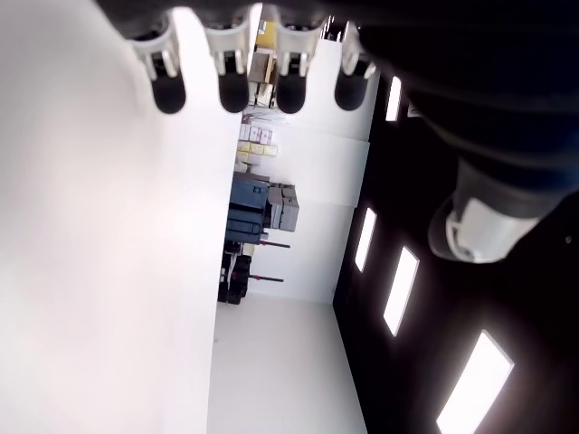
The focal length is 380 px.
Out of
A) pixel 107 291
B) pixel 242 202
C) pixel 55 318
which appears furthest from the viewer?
pixel 242 202

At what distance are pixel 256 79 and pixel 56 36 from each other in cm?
568.6

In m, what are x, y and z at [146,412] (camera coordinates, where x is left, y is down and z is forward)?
(0.087, 0.119, 0.192)

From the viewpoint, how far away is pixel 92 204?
0.357ft

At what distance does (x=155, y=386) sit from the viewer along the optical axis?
21.7 centimetres

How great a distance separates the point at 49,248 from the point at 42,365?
0.034 metres

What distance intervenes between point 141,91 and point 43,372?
0.354ft

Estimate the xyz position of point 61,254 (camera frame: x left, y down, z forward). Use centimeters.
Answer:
(6.5, 1.0, 9.1)

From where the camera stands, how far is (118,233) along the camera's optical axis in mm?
136

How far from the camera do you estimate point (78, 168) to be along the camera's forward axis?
0.311 ft

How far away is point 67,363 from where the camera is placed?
0.095m

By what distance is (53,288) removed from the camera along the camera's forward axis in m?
0.087

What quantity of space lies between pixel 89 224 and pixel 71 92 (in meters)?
0.045

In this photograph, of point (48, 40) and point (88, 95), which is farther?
point (88, 95)

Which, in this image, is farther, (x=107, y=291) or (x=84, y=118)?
(x=107, y=291)

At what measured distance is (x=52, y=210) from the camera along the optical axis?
0.083 meters

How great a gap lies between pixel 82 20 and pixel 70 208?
53 millimetres

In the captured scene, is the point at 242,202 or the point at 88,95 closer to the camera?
the point at 88,95

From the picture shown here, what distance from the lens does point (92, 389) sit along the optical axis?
0.376 feet

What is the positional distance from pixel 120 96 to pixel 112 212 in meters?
0.043

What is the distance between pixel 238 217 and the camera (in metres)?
5.025

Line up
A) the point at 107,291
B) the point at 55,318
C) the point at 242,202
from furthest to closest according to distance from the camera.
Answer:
the point at 242,202
the point at 107,291
the point at 55,318

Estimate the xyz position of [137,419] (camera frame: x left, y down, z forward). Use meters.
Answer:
(0.085, 0.113, 0.173)
